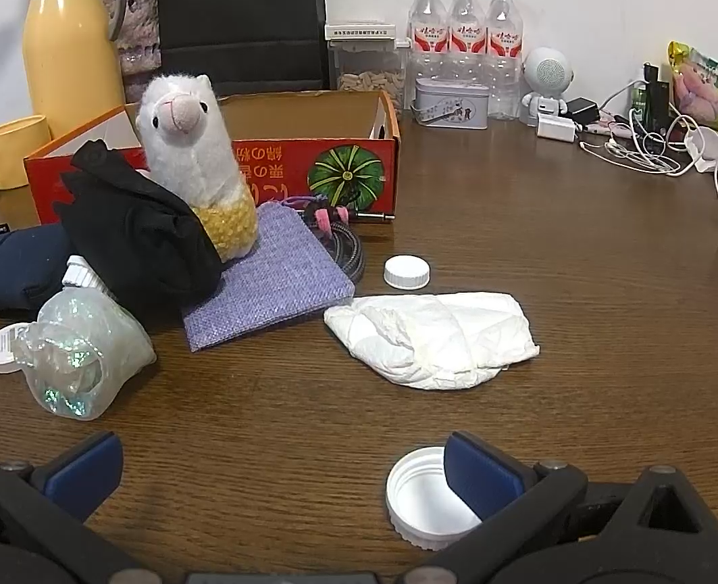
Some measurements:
The red cardboard box at 354,167 sits 38 cm from the camera.
The navy pouch at 0,269 sits 26 cm from the camera.
The purple cloth pouch at 270,279 sits 29 cm from the camera.
The black glove at 138,238 sits 25 cm from the camera.
The plush alpaca at 196,164 sits 26 cm from the camera.
The upturned white cap at 422,499 sits 18 cm from the camera.
With the crinkled plastic bag at 81,357 set to zero depth, the white crumpled cloth at 432,336 sits at 6 cm.
